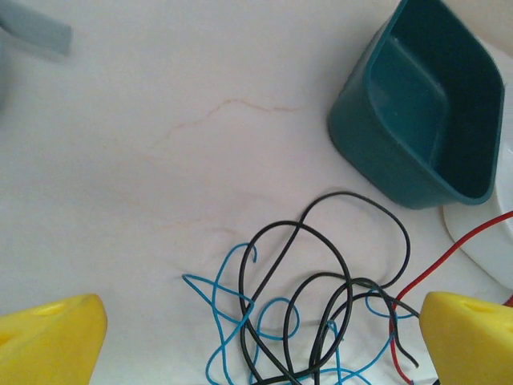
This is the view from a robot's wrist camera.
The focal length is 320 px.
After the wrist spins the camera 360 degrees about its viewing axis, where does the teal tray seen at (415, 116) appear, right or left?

right

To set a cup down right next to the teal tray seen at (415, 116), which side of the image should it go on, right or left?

right

